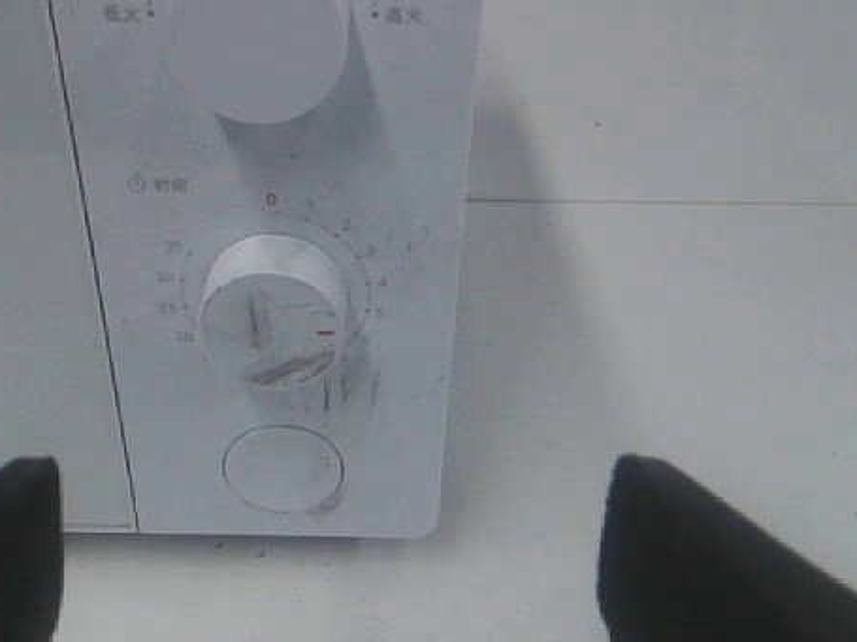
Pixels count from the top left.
**Relative to the gripper's current aim, how far over and up or down is the larger power knob seen at (x=257, y=38)? Answer in a sentence.**
For a straight-on approach to the larger power knob seen at (x=257, y=38), shift the end effector 0.014 m to the left and 0.050 m up.

**Advance the TCP 0.3 m along its approach direction: would it remain short of the round door button seen at (x=283, y=467)?**
nope

**Left or right of the claw is the round door button seen at (x=283, y=467)? Answer in a sentence.**
From the hand's current position, the round door button seen at (x=283, y=467) is to the left.

**How far forward must the end effector still travel before its fingertips come level with the larger power knob seen at (x=257, y=38)? Answer in a sentence.**
Counting only the direction the gripper points, the larger power knob seen at (x=257, y=38) is ahead of the jaw tips by 0.093 m.

